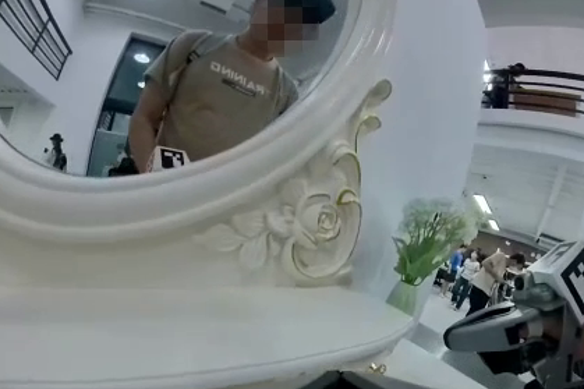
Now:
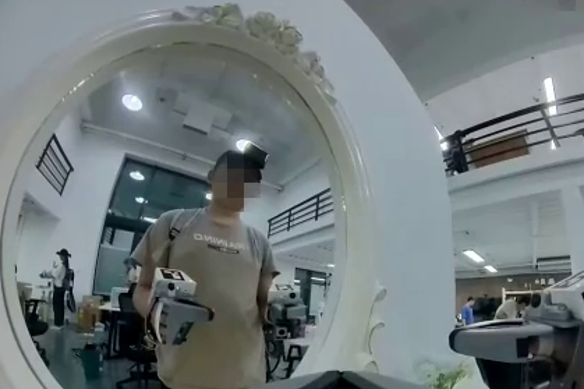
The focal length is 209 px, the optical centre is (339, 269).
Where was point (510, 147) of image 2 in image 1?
[558, 105]
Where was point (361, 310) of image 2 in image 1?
[355, 87]
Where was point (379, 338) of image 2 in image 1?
[370, 145]
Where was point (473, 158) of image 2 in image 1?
[516, 100]
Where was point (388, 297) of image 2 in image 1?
[391, 109]
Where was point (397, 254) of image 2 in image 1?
[413, 80]
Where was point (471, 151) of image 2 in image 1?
[516, 92]
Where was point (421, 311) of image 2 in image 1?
[425, 169]
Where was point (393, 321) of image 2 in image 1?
[392, 143]
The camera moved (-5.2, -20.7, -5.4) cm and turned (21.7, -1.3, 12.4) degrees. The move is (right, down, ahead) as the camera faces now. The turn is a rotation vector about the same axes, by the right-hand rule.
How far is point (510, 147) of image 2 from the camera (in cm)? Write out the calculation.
Match in image 1: (558, 105)
Lens distortion: too large to triangulate
Depth ≈ 230.7 cm
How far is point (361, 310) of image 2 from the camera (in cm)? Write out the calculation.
Match in image 1: (355, 87)
Lens distortion: too large to triangulate
Depth ≈ 34.8 cm
